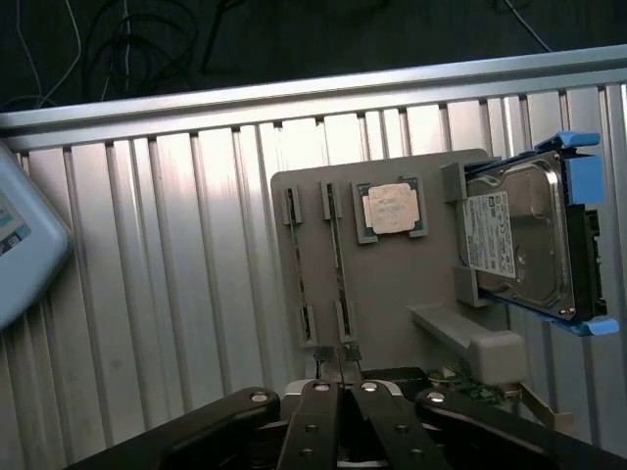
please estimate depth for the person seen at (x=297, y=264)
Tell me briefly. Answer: The camera can't see the person from here.
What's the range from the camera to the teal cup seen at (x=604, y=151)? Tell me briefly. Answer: This image doesn't seem to have a teal cup in it.
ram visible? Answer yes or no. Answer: Yes
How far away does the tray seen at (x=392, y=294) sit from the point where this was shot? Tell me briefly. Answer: The tray seen at (x=392, y=294) has a depth from the camera of 34.2cm.
